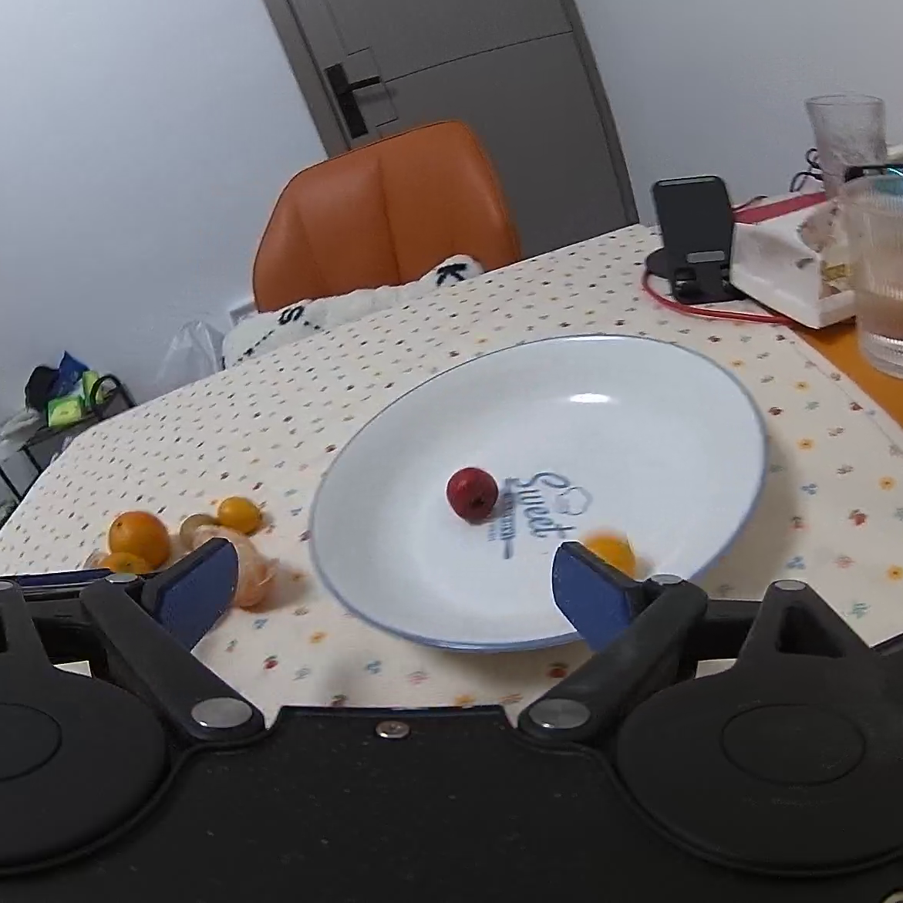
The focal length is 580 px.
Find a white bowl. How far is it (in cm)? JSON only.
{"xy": [638, 438], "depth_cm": 26.9}
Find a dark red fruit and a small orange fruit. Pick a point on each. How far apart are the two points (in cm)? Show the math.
Dark red fruit: at (472, 490), depth ≈ 26.5 cm
Small orange fruit: at (137, 532), depth ≈ 33.2 cm
Gap across the image ≈ 20.1 cm
Depth gap = 33.2 - 26.5 = 6.7 cm
Straight-line distance = √(gap across the image² + depth gap²) = √(20.1² + 6.7²) = 21.2 cm
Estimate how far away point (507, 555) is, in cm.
24.5
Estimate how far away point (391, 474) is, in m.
0.305
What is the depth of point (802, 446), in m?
0.225
